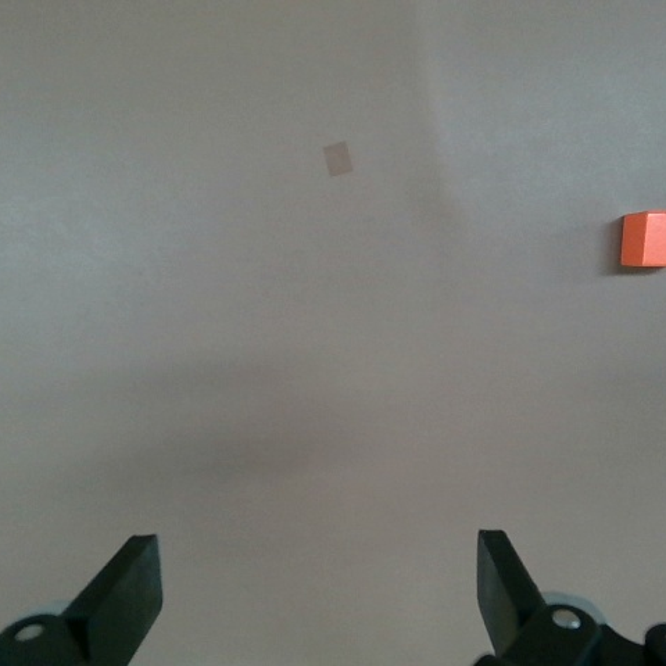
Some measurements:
How much farther forward along the gripper's pointing direction is the orange cube than the fingertips?
Answer:
327 mm
Homework: in the wrist camera image, how far above or below the gripper axis is the orange cube?
Answer:
up 126 mm
Relative to my fingertips, how far to the side is the orange cube?
Answer:
right 281 mm
